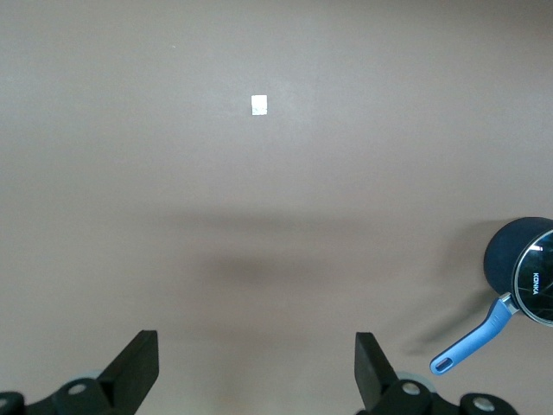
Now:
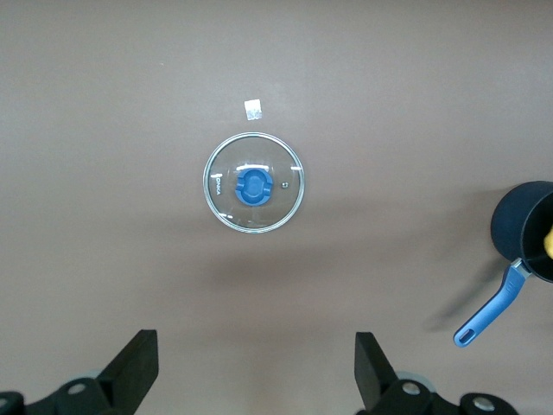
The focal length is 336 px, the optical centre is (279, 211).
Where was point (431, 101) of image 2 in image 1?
[440, 121]
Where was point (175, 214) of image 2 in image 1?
[167, 200]
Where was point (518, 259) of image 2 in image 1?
[507, 294]
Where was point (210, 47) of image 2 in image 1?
[224, 36]
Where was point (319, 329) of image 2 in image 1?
[296, 337]
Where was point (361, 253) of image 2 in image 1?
[349, 265]
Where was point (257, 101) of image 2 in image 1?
[264, 97]
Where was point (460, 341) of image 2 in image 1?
[437, 368]
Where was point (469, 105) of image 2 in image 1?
[478, 131]
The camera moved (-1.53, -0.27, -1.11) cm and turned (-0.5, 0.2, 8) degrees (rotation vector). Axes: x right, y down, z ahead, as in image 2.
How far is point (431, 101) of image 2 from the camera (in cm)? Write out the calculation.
In image 1: (440, 121)
Lens distortion: small
Corrected for the turn = (440, 121) rotated by (0.5, -0.2, -8) degrees = (425, 97)
Parallax in x = 425 - 431 = -6 px, too small to triangulate
Depth ≈ 56.2 cm
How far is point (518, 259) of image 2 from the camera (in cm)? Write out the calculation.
In image 1: (507, 294)
Lens distortion: small
Corrected for the turn = (507, 294) rotated by (0.5, -0.2, -8) degrees = (514, 258)
Parallax in x = 514 - 518 = -4 px, too small to triangulate
Depth ≈ 55.5 cm
